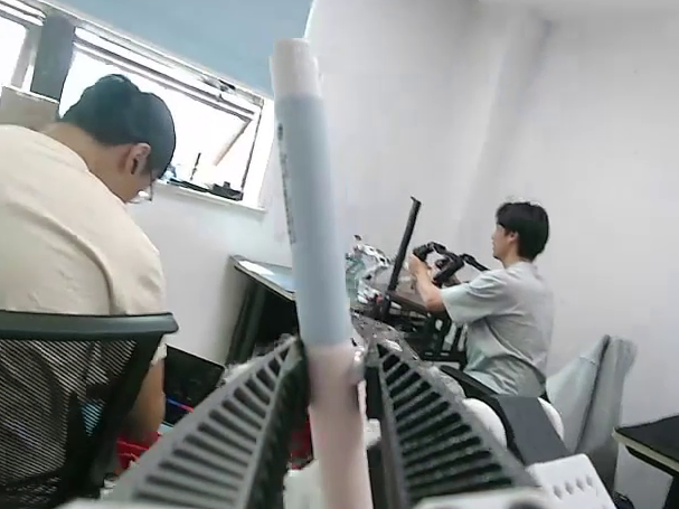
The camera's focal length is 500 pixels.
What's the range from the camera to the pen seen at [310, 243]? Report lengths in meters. The pen seen at [310, 243] sits about 0.121 m away.
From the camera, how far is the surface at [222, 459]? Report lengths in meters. It's about 0.087 m away.
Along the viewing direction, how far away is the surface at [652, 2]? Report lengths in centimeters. Roughly 269.9 cm from the viewpoint.
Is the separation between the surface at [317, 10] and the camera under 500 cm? yes
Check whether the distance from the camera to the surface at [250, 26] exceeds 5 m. no
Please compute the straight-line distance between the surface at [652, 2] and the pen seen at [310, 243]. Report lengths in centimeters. I'd say 337.5 cm.
